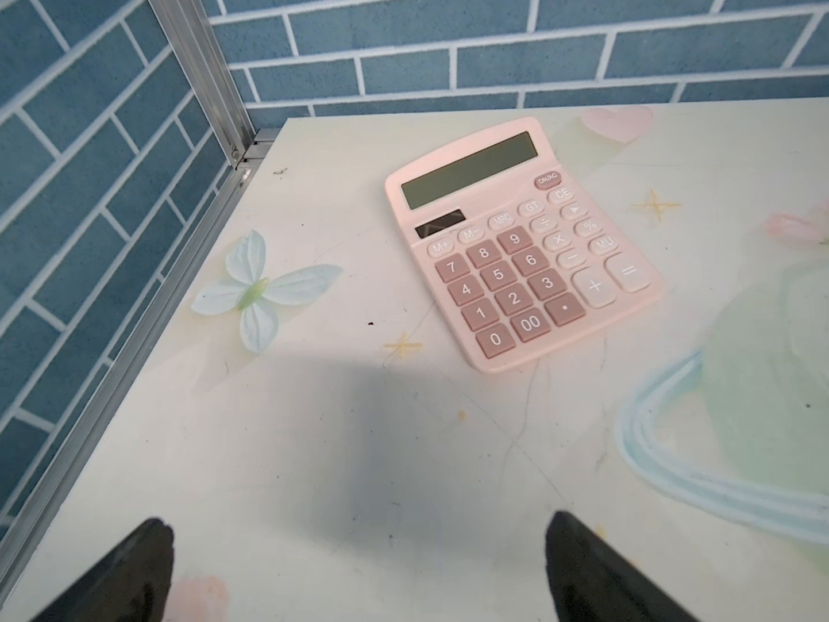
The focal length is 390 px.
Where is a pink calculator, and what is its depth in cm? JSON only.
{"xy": [531, 268], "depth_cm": 22.7}
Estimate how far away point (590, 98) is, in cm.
34.2
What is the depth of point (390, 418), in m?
0.215
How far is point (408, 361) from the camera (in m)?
0.232
